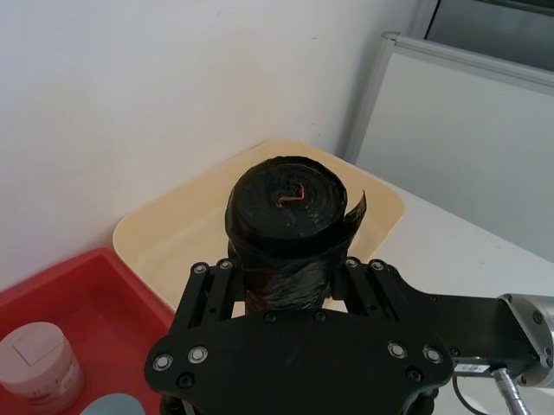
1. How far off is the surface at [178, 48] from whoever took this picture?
14 inches.
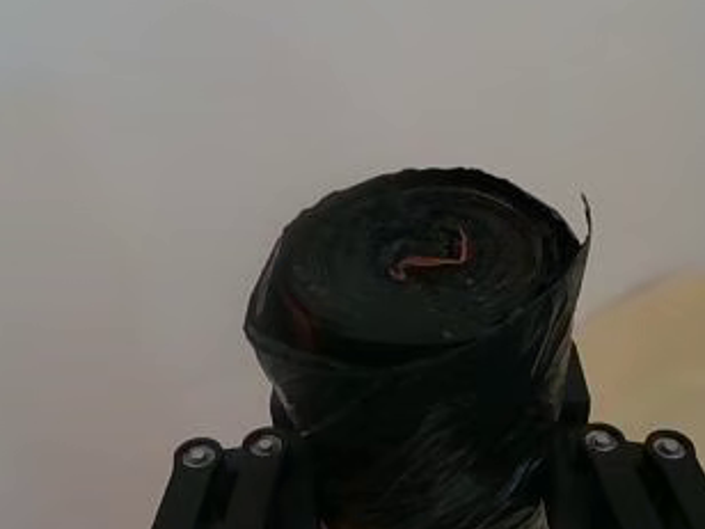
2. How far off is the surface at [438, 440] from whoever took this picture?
6 inches.
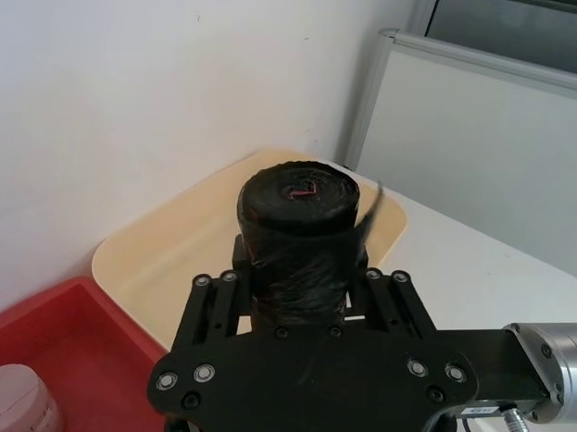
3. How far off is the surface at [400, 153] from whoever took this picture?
32 inches.
